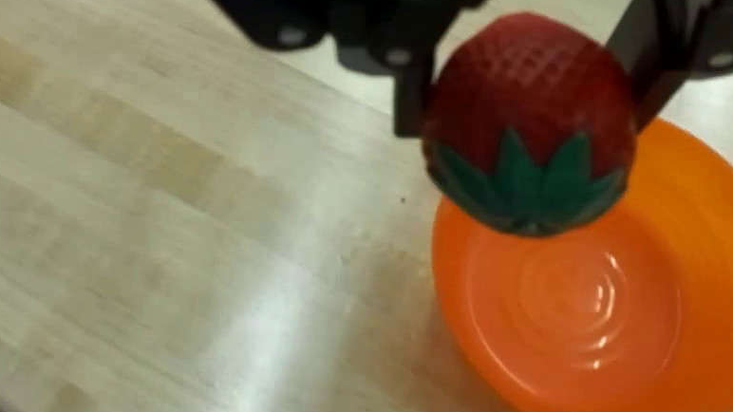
Query: camera to the surface at (x=558, y=391) distance pls
Measure in cm. Return JSON.
Result: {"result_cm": 23.6}
Query: Tell me how far into the scene the surface at (x=642, y=391) sits, measured from the camera. Measure in cm. Return JSON.
Result: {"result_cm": 23.6}
Query: The surface at (x=406, y=155) or the surface at (x=655, y=383): which one is farther away from the camera? Return JSON.
Result: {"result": "surface at (x=406, y=155)"}
Query: How far into the scene is the surface at (x=626, y=222), counting from the camera? Measure in cm. Return JSON.
Result: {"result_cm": 26.0}
Query: Distance between the surface at (x=655, y=378) and the surface at (x=642, y=391) please
Measure in cm. Return JSON.
Result: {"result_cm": 0.7}
Query: How far from the camera would you say the surface at (x=655, y=378) is? Measure in cm. Return JSON.
Result: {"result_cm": 23.8}
Query: Between the surface at (x=406, y=155) and the surface at (x=558, y=391), what's the distance? Measure in cm. Return JSON.
Result: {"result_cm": 11.0}
